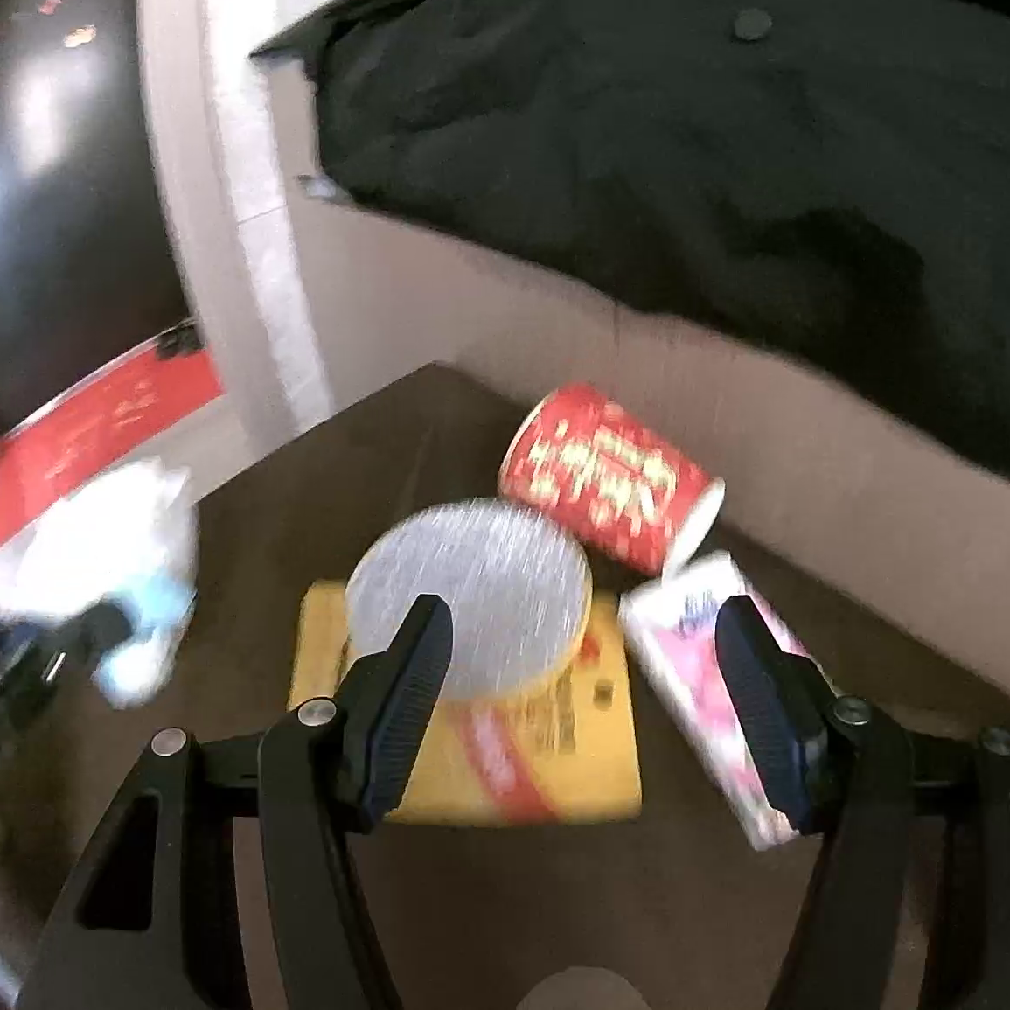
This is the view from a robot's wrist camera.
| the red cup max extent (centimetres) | 9.4 |
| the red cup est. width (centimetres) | 5.8 |
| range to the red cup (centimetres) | 23.4 |
